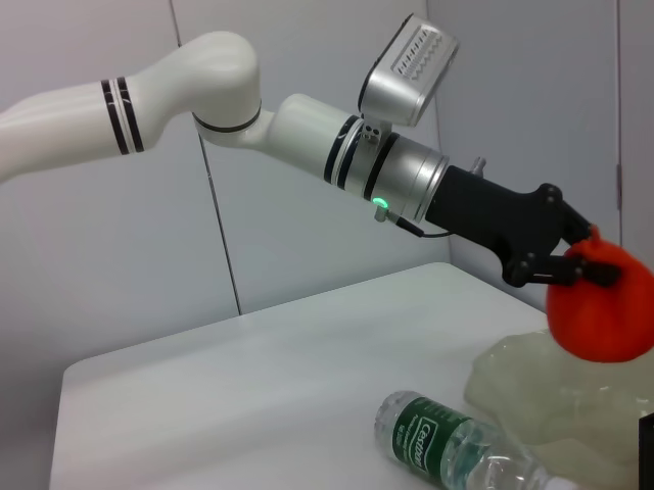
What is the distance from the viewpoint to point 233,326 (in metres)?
0.90

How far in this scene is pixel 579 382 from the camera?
623mm

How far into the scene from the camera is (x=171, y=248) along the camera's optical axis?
912 mm

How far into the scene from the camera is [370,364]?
740 mm

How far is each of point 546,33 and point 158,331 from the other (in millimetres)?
662

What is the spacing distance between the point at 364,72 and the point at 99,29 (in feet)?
1.21

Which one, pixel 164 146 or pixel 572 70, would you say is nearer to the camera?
pixel 572 70

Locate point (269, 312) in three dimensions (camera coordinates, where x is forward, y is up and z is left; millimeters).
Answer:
(927, -99, 97)

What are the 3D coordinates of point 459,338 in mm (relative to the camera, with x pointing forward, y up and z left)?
(771, -114, -156)

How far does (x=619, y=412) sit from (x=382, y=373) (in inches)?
9.83

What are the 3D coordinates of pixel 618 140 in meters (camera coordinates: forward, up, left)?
(0.614, 0.105, -0.280)

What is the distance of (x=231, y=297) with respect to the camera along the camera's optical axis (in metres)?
0.96

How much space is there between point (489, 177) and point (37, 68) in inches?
24.02

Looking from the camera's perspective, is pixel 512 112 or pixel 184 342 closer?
pixel 512 112

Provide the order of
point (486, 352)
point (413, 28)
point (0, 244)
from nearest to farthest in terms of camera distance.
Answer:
1. point (413, 28)
2. point (486, 352)
3. point (0, 244)

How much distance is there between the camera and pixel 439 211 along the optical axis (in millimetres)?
464

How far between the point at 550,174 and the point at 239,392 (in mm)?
446

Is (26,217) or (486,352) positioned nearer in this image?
(486,352)

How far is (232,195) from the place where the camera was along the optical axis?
91.9 centimetres

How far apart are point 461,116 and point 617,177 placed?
0.32 m

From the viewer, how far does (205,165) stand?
2.945 feet

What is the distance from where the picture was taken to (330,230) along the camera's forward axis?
98.1 centimetres

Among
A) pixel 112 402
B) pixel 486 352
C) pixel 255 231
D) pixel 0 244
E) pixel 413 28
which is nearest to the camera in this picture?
pixel 413 28
